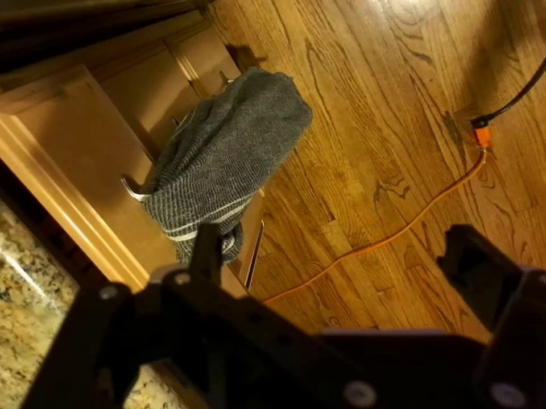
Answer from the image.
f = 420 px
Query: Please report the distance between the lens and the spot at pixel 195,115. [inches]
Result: 20.9 inches
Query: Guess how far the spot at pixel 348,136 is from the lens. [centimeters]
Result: 115.3 centimeters
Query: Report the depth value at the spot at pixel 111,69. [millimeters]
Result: 487 millimeters
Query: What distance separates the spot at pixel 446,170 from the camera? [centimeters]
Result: 117.1 centimeters
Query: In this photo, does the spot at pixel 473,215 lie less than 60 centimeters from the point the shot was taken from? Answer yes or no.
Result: no
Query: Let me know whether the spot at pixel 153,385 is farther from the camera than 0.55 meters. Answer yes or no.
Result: no
